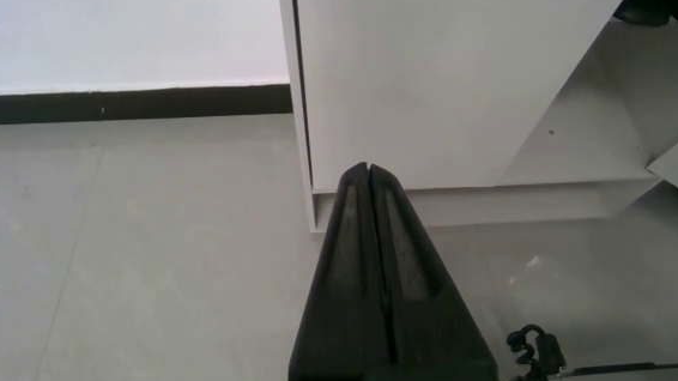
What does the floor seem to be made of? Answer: It seems to be made of pale, smooth tiles.
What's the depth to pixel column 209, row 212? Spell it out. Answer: Sixty-seven centimetres.
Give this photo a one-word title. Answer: Cabinet
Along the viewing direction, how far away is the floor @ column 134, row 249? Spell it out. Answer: Sixty-three centimetres.
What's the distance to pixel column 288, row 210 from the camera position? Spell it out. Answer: Sixty-eight centimetres.
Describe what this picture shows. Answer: A black two-fingered gripper points toward a white cabinet standing on a pale floor, with a white wall and dark baseboard on the left and a black cable at the lower right.
